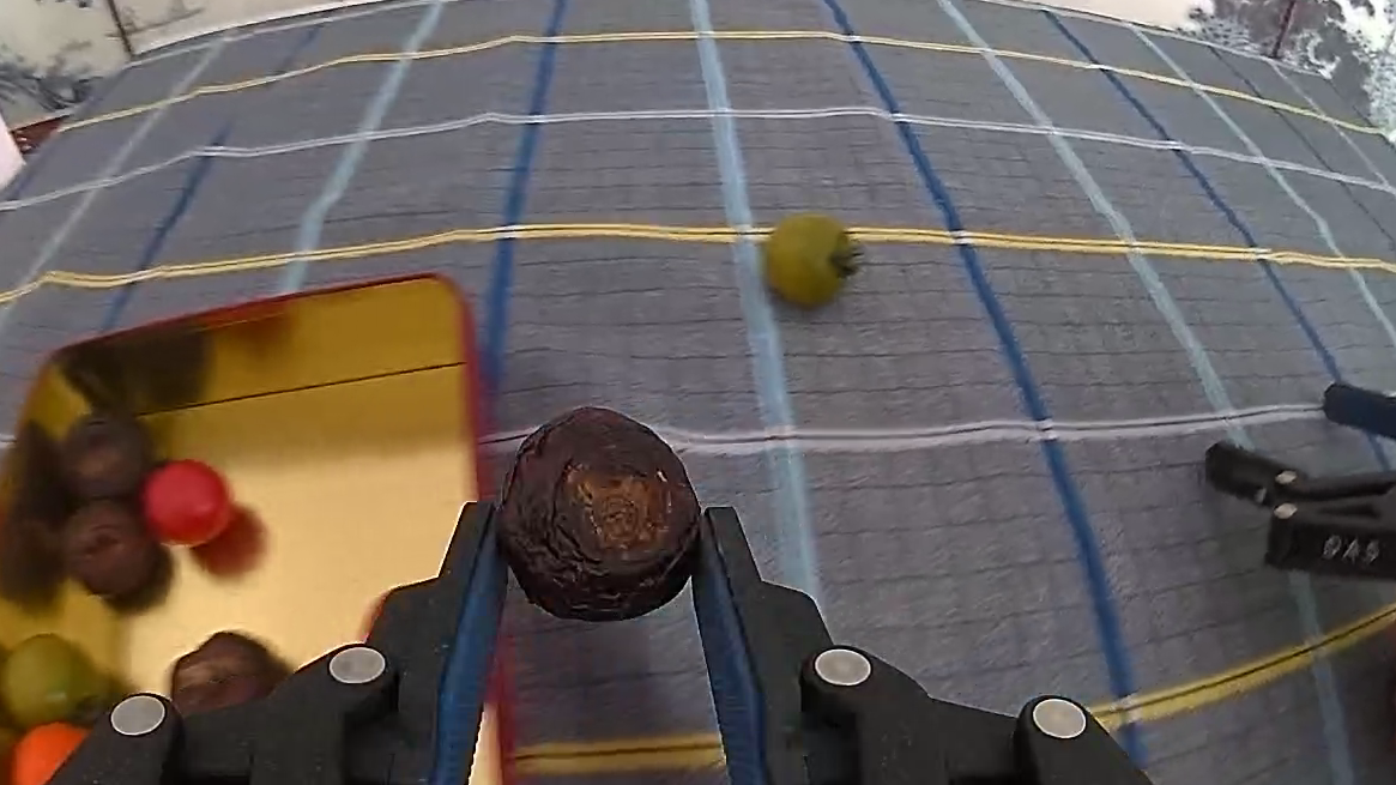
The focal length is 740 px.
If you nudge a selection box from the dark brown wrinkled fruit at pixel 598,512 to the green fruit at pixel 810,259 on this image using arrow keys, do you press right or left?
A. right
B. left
A
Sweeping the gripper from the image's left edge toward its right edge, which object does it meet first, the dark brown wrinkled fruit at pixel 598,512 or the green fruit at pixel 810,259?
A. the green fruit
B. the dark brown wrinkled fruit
B
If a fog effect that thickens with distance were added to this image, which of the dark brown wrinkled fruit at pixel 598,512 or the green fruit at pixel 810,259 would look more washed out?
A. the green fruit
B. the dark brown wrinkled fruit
A
